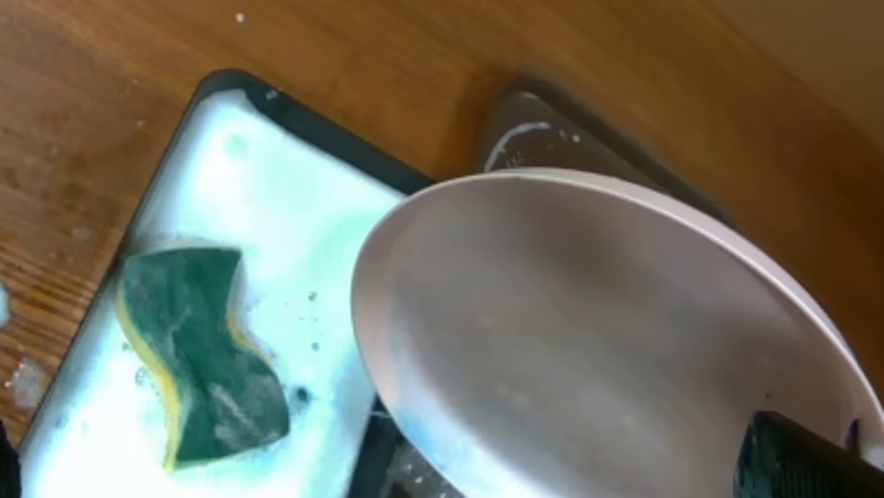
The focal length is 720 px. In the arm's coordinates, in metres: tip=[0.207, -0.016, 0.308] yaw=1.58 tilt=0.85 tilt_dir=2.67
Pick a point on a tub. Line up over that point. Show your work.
Tub: at (89, 441)
Going straight down, the gripper lands at: (81, 409)
Offset right in the picture ≈ 0.006 m
Offset up in the picture ≈ -0.016 m
Picture right, in the arm's axes = (cos(yaw), sin(yaw)) = (cos(1.58), sin(1.58)) = (-0.009, 1.000)
Picture up, in the arm's axes = (-sin(yaw), cos(yaw)) = (-1.000, -0.009)
Move = offset right × picture right + offset up × picture up = 0.006 × (-0.009, 1.000) + (-0.016) × (-1.000, -0.009) = (0.016, 0.006) m
Target = tip + move = (0.207, -0.016) + (0.016, 0.006) = (0.223, -0.010) m
Distance to move = √(0.016² + 0.006²) = 0.017 m
Lined up already (within 0.02 m)? 0.017 < 0.02, so yes
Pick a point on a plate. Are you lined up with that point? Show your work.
Plate: at (623, 376)
Going straight down, the gripper lands at: (81, 409)
Offset right in the picture ≈ 0.145 m
Offset up in the picture ≈ 0.015 m
Picture right, in the arm's axes = (cos(yaw), sin(yaw)) = (cos(1.58), sin(1.58)) = (-0.009, 1.000)
Picture up, in the arm's axes = (-sin(yaw), cos(yaw)) = (-1.000, -0.009)
Move = offset right × picture right + offset up × picture up = 0.145 × (-0.009, 1.000) + 0.015 × (-1.000, -0.009) = (-0.016, 0.145) m
Target = tip + move = (0.207, -0.016) + (-0.016, 0.145) = (0.191, 0.129) m
Distance to move = √((-0.016)² + 0.145²) = 0.146 m
Lined up (within 0.02 m)? 0.146 ≥ 0.02, so no
